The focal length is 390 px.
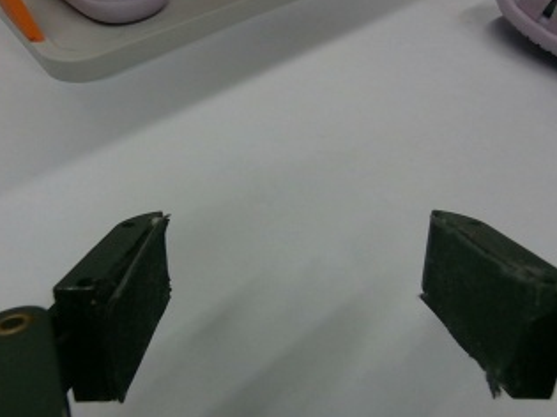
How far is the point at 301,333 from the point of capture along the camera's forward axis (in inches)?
4.87

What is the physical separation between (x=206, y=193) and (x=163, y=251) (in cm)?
6.7

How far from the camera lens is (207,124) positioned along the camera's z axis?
0.18 metres

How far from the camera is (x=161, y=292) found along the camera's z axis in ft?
0.29

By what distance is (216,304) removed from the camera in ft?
0.42

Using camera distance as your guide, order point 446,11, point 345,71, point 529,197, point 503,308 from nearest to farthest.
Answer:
point 503,308
point 529,197
point 345,71
point 446,11

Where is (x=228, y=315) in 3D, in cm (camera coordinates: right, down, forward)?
(-1.6, 3.5, 12.5)

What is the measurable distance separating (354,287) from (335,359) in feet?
0.09

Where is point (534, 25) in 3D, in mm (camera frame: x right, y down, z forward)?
(137, -98, 207)

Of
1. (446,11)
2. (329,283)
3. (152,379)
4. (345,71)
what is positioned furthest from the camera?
(446,11)

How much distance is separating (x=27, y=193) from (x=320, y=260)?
0.12m

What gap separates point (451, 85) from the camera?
205 millimetres

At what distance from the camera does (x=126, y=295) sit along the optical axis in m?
0.07

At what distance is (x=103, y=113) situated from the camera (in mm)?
178

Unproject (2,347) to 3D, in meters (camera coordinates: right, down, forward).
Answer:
(-0.043, 0.021, 0.057)

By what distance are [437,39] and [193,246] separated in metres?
0.19

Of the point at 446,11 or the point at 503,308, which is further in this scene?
the point at 446,11

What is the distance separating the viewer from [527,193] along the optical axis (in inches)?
6.47

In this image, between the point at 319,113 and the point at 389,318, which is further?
the point at 319,113

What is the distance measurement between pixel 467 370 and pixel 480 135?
0.11 m

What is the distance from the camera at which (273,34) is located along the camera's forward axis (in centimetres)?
22.5

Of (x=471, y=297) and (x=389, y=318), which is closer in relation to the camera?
(x=471, y=297)

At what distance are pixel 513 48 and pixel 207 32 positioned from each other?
0.595ft
